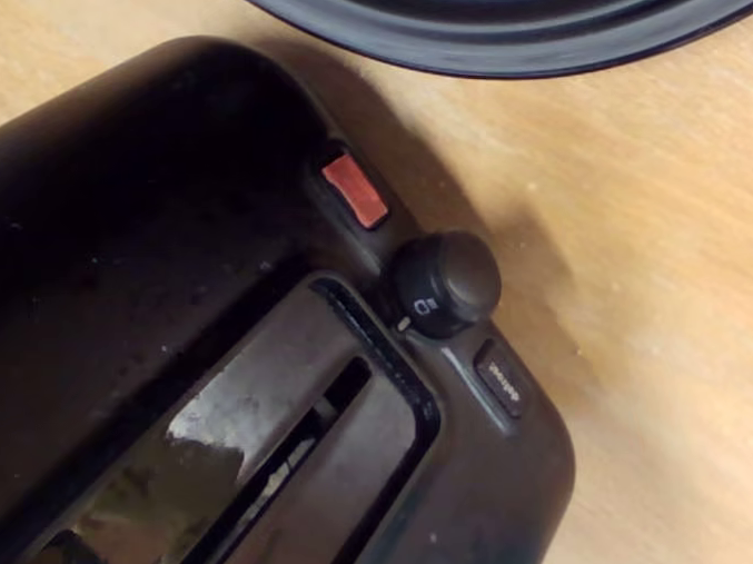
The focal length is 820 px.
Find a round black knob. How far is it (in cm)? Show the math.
Location: (444, 265)
Edges: (401, 304), (493, 258)
Size in the image = √((493 − 401)² + (304 − 258)²) = 103 px
Physical size ≈ 3.8 cm
Depth = focal length × physical size ÷ size in the image = 820 × 3.8 ÷ 103 = 30.3 cm
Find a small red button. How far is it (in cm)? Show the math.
Location: (345, 174)
Edges: (333, 160), (379, 222)
Size in the image = √((379 − 333)² + (222 − 160)²) = 77 px
Physical size ≈ 2.7 cm
Depth = focal length × physical size ÷ size in the image = 820 × 2.7 ÷ 77 = 28.8 cm
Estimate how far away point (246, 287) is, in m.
0.248
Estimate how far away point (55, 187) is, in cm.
22.2
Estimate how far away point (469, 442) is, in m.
0.294
